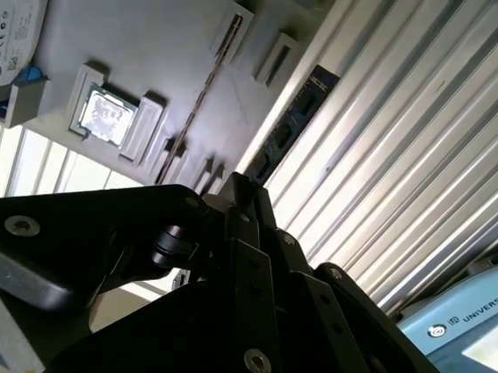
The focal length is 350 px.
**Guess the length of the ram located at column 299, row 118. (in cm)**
Around 5.3cm long.

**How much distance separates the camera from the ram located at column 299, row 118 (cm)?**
Roughly 13.8cm from the viewpoint.

